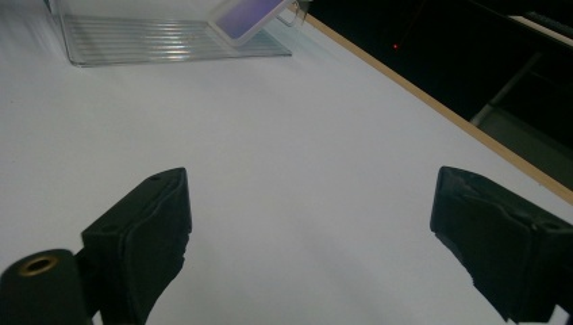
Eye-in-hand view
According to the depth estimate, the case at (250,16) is 35.1 centimeters from the camera.
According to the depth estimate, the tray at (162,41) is 31.3 centimeters from the camera.
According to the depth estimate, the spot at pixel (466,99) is 149.3 centimeters from the camera.
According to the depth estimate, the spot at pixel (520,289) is 6.4 centimeters from the camera.
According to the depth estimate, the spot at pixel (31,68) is 22.5 centimeters from the camera.
